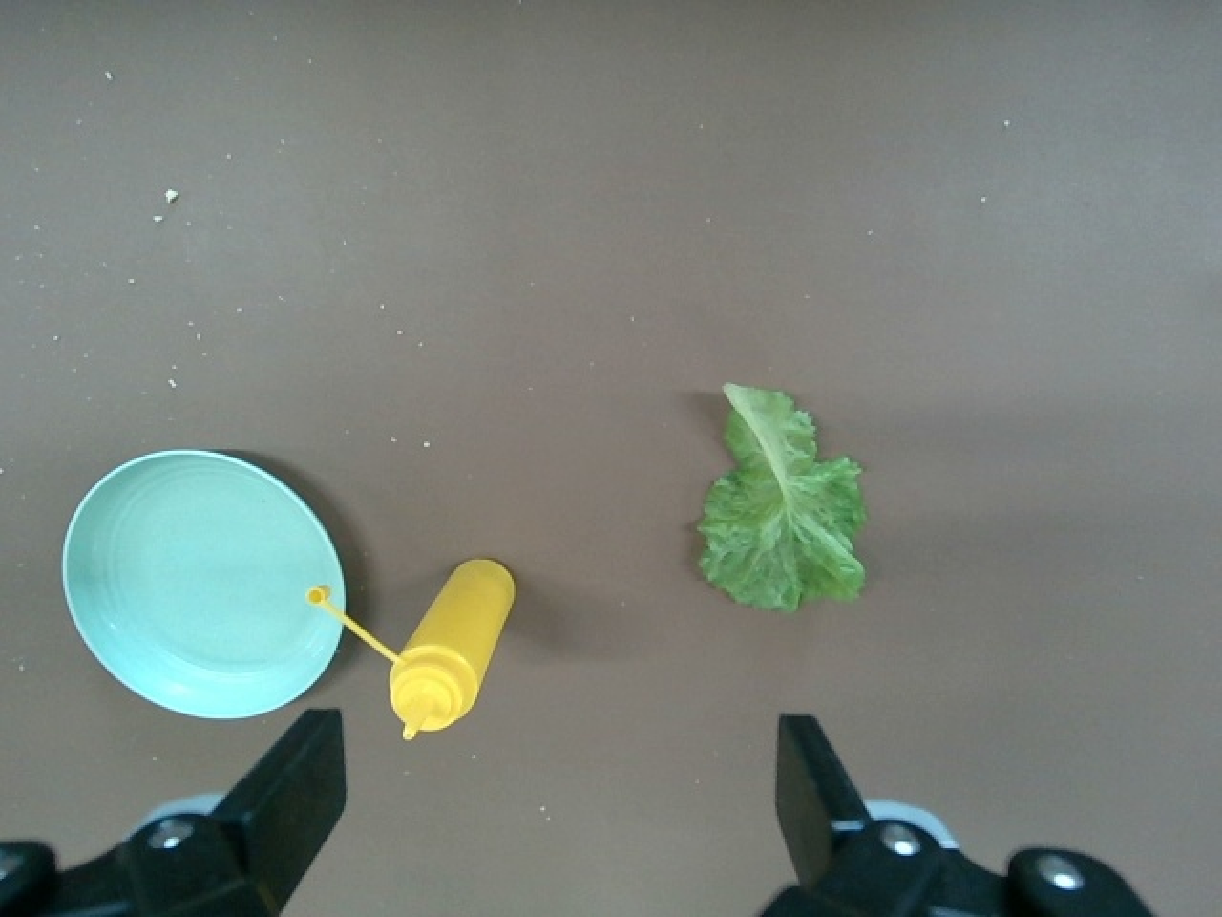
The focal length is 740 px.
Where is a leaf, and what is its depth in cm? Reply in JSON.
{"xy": [778, 526], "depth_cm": 49.3}
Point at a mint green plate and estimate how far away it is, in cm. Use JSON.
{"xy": [193, 553], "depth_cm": 52.6}
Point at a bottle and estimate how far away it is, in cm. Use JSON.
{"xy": [440, 669], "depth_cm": 38.2}
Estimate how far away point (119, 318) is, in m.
0.496
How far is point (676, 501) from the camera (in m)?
0.514
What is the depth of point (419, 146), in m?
0.467
